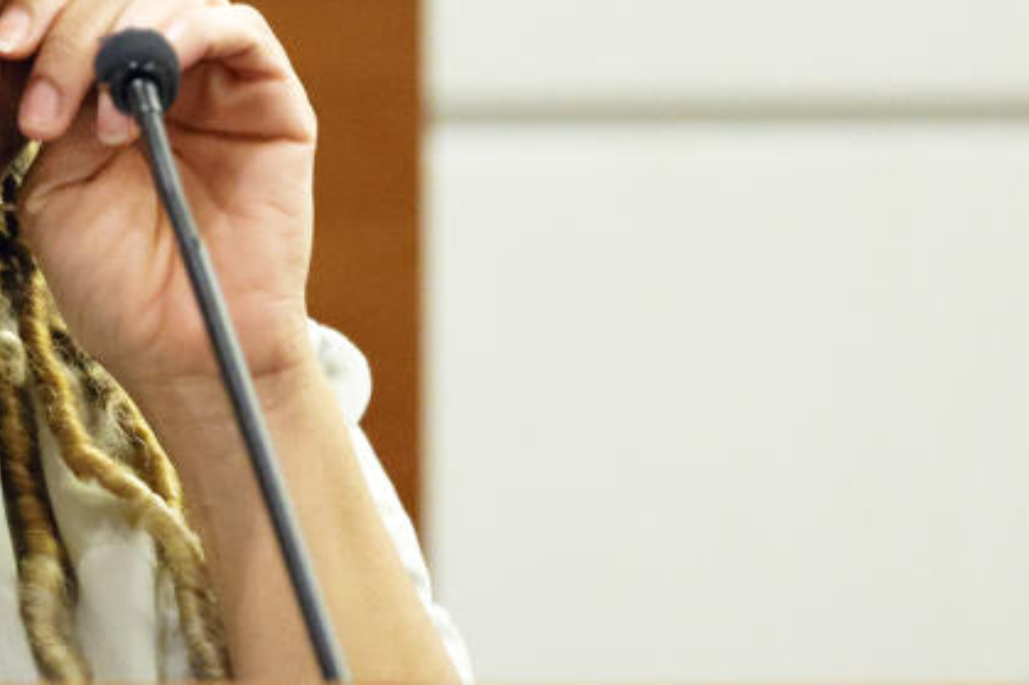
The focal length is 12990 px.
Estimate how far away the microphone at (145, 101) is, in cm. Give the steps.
Edge pixels: (108, 34), (346, 675)
Actual span across the line of sight ≈ 16.7 cm
Span in pixels = √((346 - 108)² + (675 - 34)²) = 684 px
Depth = focal length × actual span / span in pixels = 12990 × 16.7 / 684 = 317.2 cm
